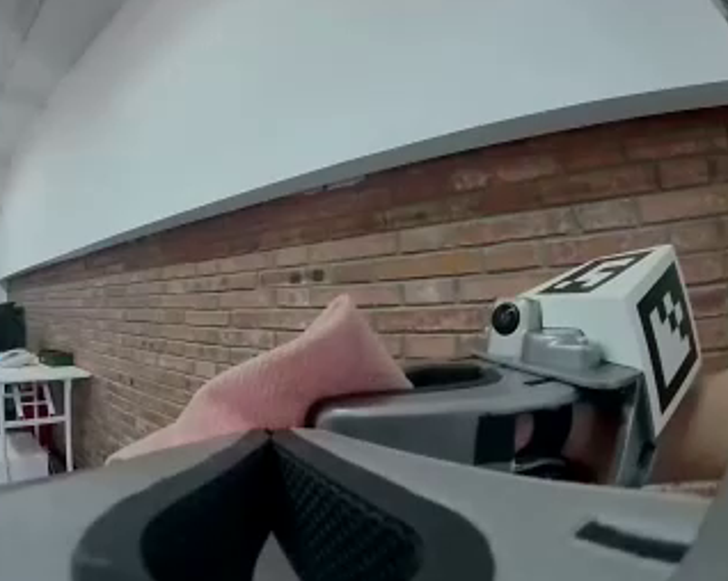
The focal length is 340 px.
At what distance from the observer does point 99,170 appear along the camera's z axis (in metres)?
1.38

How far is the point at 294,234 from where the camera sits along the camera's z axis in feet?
3.14

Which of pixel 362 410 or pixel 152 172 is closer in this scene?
pixel 362 410

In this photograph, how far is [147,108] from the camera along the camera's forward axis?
3.872 feet

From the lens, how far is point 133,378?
133.7 cm

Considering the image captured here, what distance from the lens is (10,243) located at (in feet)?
8.34

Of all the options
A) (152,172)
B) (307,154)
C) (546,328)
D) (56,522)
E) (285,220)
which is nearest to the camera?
(56,522)

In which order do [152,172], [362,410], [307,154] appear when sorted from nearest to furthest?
[362,410] → [307,154] → [152,172]

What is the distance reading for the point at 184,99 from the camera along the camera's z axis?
1.05 meters

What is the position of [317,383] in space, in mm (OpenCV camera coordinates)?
(-16, 35, 127)

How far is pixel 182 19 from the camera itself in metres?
1.12

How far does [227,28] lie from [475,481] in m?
1.40

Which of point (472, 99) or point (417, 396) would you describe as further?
point (472, 99)

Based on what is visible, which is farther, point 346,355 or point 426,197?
point 426,197

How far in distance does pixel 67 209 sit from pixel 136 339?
111.8 cm

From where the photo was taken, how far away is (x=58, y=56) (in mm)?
1800

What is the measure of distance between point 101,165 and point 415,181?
1603 mm

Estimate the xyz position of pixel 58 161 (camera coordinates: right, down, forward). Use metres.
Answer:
(-2.200, -0.956, 1.785)

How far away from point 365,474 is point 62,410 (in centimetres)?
233.9

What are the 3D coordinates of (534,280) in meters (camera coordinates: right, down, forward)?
(0.341, -0.017, 0.698)

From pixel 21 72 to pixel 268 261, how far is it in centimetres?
348.3

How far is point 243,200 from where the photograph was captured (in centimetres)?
93.0

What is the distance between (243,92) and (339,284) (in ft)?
2.13
